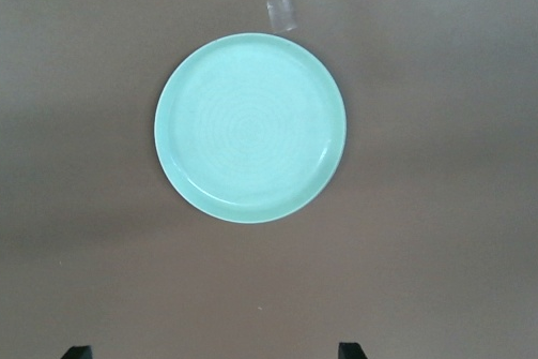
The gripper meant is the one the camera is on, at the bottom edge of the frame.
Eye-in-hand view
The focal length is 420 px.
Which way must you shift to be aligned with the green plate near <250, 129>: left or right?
right

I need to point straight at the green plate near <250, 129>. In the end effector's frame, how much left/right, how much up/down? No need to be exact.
right 2 centimetres, up 11 centimetres

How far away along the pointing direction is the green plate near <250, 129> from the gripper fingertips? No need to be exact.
26 centimetres

